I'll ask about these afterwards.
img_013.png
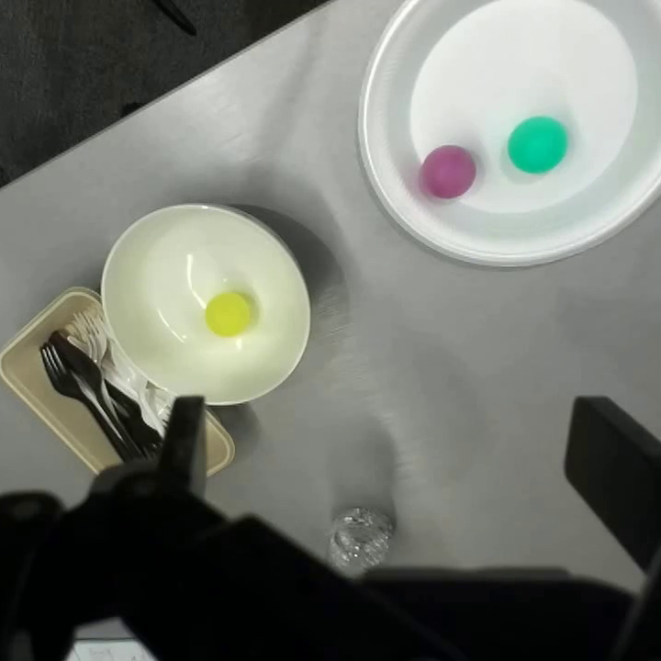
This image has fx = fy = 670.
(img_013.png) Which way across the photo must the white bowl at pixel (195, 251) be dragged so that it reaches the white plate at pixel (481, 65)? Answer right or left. Right.
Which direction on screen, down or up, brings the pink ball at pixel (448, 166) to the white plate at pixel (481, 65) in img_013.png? Up.
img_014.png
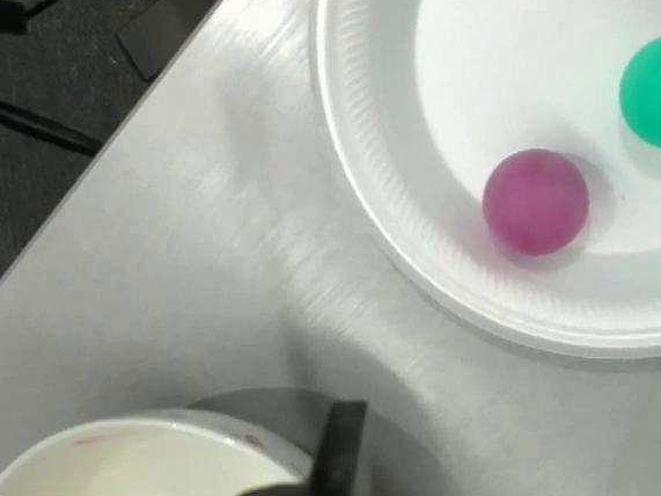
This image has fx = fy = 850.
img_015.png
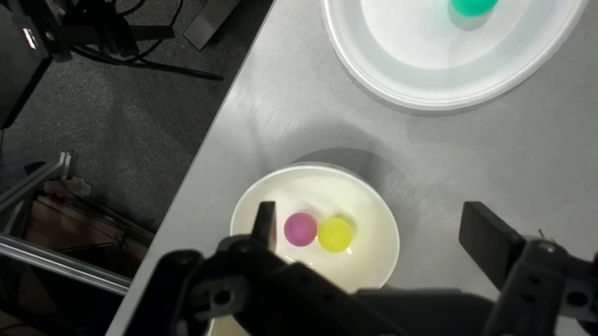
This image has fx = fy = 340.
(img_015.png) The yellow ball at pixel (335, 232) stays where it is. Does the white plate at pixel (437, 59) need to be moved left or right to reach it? Left.
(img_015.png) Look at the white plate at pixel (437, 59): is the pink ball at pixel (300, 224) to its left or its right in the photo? Left.
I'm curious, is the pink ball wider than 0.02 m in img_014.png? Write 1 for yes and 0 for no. 1
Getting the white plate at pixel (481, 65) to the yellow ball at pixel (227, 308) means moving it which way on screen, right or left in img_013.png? Left.
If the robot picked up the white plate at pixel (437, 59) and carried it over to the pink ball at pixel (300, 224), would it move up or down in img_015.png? Down.
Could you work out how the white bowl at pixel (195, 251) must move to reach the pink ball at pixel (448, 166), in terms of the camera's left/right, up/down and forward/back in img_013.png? Right: 0.193 m, then up: 0.051 m, then back: 0.092 m.
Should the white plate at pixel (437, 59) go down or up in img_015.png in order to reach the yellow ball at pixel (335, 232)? Down.
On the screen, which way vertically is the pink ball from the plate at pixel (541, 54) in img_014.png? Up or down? Down.
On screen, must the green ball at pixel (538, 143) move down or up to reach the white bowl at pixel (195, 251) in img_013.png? Down.
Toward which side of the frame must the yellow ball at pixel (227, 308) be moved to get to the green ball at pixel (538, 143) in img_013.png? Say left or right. Right.
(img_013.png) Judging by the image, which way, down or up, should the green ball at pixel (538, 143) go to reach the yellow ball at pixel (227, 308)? Down.
